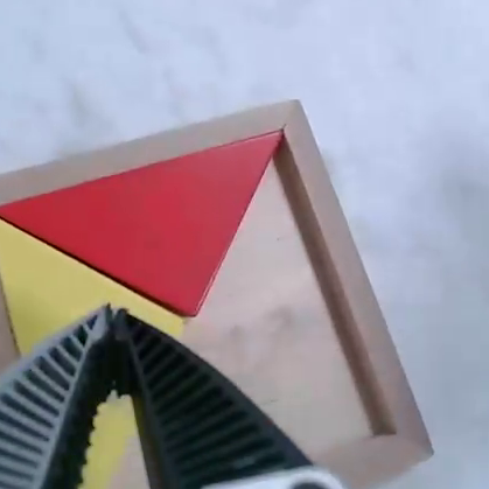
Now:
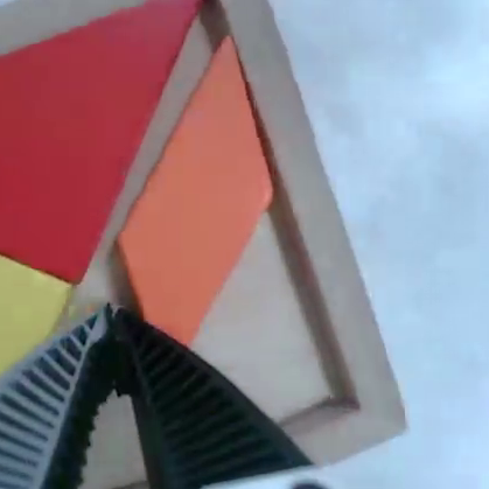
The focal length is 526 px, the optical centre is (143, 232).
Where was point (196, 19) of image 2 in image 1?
[271, 154]
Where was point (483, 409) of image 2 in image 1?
[486, 451]
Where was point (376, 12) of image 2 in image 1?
[382, 161]
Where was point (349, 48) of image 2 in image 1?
[366, 181]
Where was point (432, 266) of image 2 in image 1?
[435, 334]
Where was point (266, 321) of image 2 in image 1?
[322, 362]
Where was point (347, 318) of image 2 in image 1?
[381, 361]
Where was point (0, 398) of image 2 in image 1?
on the gripper
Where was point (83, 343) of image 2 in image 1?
on the gripper
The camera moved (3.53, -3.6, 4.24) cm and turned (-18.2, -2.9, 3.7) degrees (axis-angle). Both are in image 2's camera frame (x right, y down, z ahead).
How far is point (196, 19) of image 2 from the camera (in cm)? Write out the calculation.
In image 1: (271, 154)
Lens distortion: small
Without the rotation = (271, 154) rotated by (18.2, 2.9, -3.7) degrees = (304, -45)
Shift in x = 304 − 196 = 108 px
Pixels from centre = 304 − 143 = 161 px
Depth = (focal length × move right − pixels from centre × move ahead) ÷ shift = (526 × 3.53 − 161 × 4.24) ÷ 108 = (1856.78 − 682.64) ÷ 108 = 1174.14 ÷ 108 = 10.9 cm
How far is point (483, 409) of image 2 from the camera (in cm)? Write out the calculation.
In image 1: (486, 451)
Lens distortion: small
Without the rotation = (486, 451) rotated by (18.2, 2.9, -3.7) degrees = (507, 255)
Shift in y = 255 − 409 = -154 px
Pixels from centre = 255 − 232 = 23 px
Depth = (focal length × move down − pixels from centre × move ahead) ÷ shift = (526 × (-3.6) − 23 × 4.24) ÷ (-154) = (-1893.6 − 97.52) ÷ (-154) = -1991.12 ÷ (-154) = 12.9 cm
